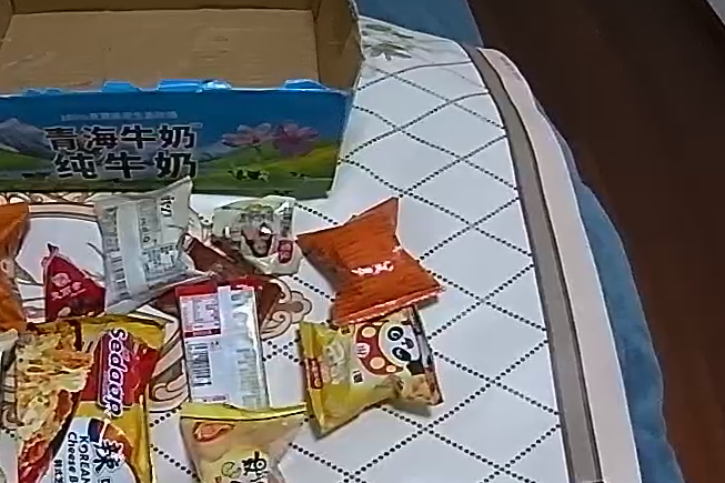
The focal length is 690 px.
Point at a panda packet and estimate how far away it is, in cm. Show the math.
Position in the image: (381, 361)
Edges: (304, 380), (431, 351)
Size in the image = √((431 − 304)² + (380 − 351)²) = 130 px
True size ≈ 9.0 cm
Distance from the camera = focal length × true size ÷ size in the image = 690 × 9.0 ÷ 130 = 47.8 cm
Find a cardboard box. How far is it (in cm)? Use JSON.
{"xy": [147, 50], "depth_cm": 60.3}
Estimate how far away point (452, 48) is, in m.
0.65
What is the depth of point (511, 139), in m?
0.56
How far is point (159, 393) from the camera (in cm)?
45.4
